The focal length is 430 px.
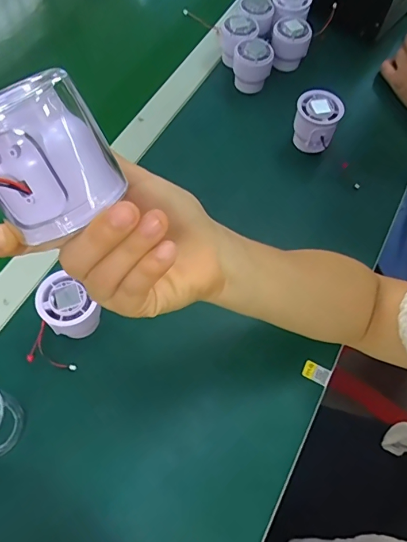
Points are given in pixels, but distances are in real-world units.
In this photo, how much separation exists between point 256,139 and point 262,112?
0.04 metres

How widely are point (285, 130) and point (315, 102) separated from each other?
0.06 meters

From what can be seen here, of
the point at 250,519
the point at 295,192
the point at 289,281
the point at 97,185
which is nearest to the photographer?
the point at 97,185

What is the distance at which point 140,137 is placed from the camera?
21.47 inches

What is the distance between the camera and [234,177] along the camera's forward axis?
0.56 m

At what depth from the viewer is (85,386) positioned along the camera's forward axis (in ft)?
1.31

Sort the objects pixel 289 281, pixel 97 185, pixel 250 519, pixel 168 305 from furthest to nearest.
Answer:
pixel 250 519 > pixel 289 281 > pixel 168 305 > pixel 97 185

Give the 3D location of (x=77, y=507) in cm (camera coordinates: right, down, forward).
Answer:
(-10.6, 20.0, 36.5)

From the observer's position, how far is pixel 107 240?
185mm

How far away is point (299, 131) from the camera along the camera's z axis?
522mm

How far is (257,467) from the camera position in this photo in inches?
14.73

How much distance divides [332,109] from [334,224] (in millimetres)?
136

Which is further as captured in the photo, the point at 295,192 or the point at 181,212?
the point at 295,192

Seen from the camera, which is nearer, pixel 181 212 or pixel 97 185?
pixel 97 185

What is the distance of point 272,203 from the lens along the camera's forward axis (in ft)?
1.85

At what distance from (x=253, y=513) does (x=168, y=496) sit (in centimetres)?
7.3

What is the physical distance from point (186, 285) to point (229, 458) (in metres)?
0.22

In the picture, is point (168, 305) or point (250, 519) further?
point (250, 519)

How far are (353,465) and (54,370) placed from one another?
0.37 metres

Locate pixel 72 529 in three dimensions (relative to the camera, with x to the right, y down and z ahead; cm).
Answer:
(-10.8, 21.4, 35.7)

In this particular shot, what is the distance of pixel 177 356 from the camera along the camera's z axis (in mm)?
405

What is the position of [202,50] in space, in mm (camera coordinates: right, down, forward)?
(-2, -322, 630)

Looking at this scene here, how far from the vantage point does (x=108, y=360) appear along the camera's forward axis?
40.5cm
